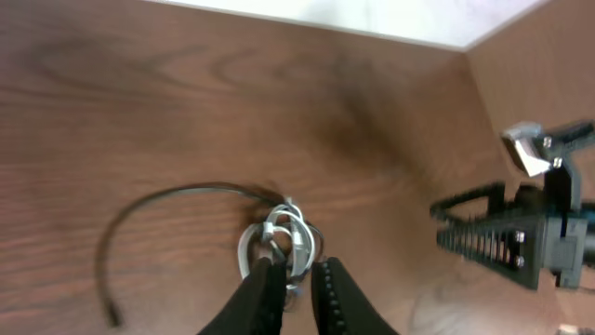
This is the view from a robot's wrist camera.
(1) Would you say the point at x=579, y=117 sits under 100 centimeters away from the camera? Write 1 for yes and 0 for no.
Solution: 1
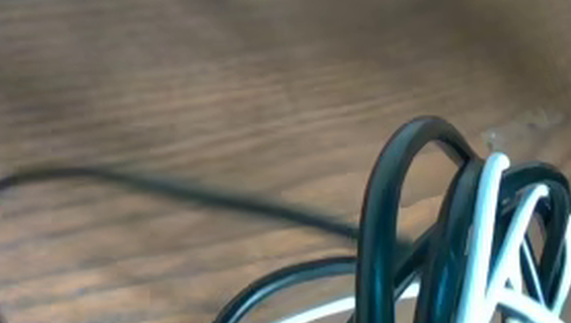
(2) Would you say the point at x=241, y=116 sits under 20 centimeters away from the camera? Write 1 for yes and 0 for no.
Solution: 0
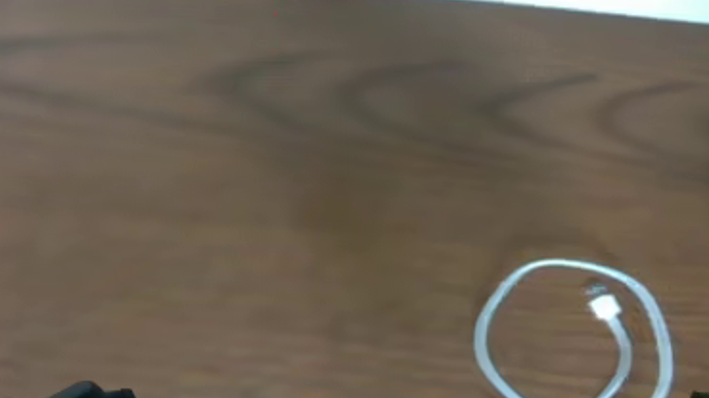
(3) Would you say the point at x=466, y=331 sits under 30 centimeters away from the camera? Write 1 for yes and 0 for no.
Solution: 0
